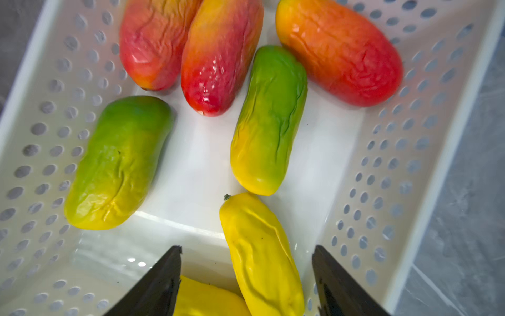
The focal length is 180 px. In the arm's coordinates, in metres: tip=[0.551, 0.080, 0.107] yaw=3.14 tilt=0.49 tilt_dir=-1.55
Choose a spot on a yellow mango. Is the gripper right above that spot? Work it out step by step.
Yellow mango: pixel (262, 254)
Spot straight below the gripper: (249, 220)
Offset right in the image ≈ 0.010 m
Offset up in the image ≈ -0.025 m
Image right, in the arm's axes = (cos(yaw), sin(yaw)) = (cos(3.14), sin(3.14)) = (-1.000, 0.002)
Image up, in the arm's axes = (-sin(yaw), cos(yaw)) = (-0.002, -1.000)
Move = offset right * image right + offset up * image up = 0.010 * (-1.000, 0.002) + (-0.025) * (-0.002, -1.000) = (-0.010, 0.025) m
New position = tip + move = (0.551, 0.080) + (-0.010, 0.025) = (0.541, 0.105) m
Distance to move = sqrt((-0.010)^2 + 0.025^2) = 0.027 m
Lined up (within 0.02 m)? 0.027 >= 0.02, so no
